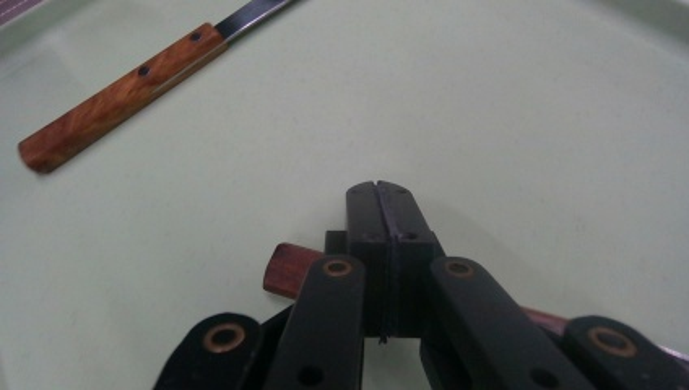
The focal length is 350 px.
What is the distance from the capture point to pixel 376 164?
130 millimetres

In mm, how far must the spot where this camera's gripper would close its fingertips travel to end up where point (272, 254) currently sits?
36

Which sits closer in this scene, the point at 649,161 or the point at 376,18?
the point at 649,161

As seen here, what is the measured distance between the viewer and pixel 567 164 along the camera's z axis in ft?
0.388

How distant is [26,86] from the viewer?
6.99 inches

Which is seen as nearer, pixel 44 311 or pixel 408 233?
pixel 408 233

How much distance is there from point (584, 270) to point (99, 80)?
21.7 cm

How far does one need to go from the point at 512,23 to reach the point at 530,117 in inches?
1.79

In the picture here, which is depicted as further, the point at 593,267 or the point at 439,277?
the point at 593,267

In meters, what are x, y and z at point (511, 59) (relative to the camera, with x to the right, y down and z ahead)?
(0.065, -0.053, 0.137)

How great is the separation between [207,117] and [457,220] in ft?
0.359

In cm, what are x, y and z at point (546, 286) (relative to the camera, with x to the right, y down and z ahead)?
(6.1, 2.8, 10.6)

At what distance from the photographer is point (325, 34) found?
15.8 centimetres

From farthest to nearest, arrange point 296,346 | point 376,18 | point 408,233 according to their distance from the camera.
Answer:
point 376,18 → point 408,233 → point 296,346

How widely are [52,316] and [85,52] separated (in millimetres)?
133

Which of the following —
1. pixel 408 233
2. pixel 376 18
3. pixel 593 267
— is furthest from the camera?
pixel 376 18

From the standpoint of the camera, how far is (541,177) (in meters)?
0.118

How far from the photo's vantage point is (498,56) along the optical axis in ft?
0.455

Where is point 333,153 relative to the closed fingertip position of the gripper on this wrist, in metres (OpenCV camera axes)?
(-0.013, -0.022, 0.022)

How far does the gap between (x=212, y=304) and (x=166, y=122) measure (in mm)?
83

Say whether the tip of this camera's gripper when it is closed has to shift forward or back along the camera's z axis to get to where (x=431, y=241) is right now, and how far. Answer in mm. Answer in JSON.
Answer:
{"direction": "back", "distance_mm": 36}

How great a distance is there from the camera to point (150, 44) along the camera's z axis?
0.176 m

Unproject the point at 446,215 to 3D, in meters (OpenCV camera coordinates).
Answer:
(0.034, 0.007, 0.119)

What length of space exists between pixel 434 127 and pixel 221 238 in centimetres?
8.8

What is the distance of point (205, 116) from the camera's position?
151 millimetres

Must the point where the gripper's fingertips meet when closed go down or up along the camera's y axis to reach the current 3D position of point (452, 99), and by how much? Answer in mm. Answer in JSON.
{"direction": "up", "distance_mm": 43}

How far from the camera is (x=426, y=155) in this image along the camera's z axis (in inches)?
5.03
